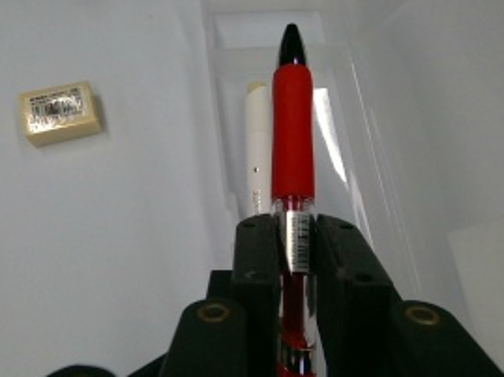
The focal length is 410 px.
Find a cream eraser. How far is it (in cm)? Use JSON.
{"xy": [55, 109], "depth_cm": 18.7}
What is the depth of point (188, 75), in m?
0.214
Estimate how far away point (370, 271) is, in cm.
7.2
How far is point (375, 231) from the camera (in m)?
0.198
